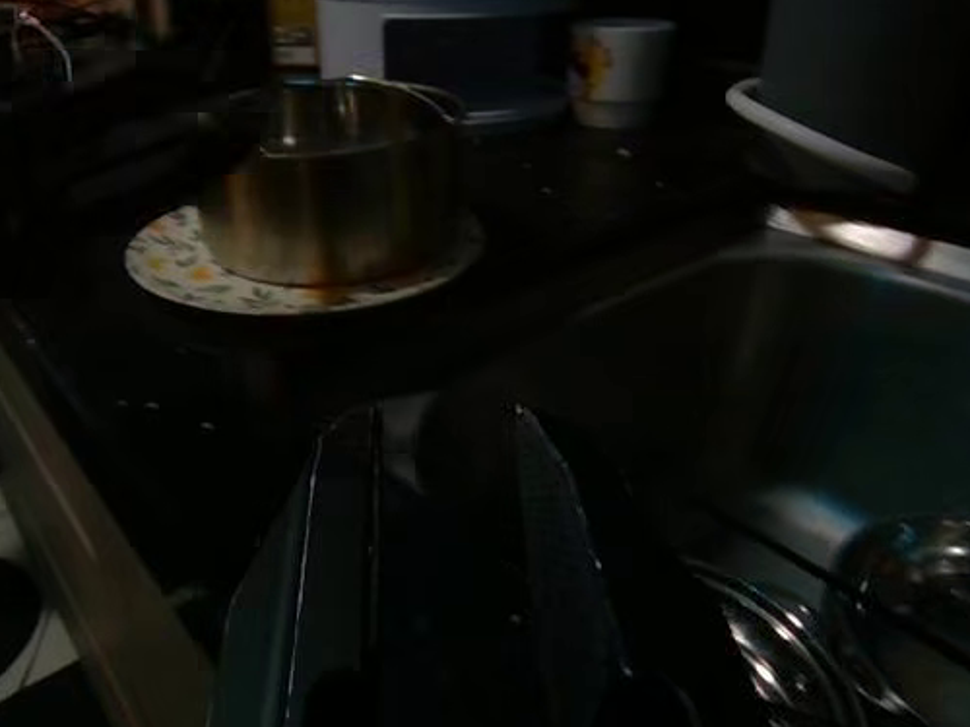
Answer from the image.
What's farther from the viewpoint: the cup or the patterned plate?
It would be the cup.
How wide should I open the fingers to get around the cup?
3.0in wide.
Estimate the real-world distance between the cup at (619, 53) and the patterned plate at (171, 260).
About 16.5in apart.
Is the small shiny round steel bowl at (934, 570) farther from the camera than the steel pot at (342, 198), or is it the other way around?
The small shiny round steel bowl, I'd say.
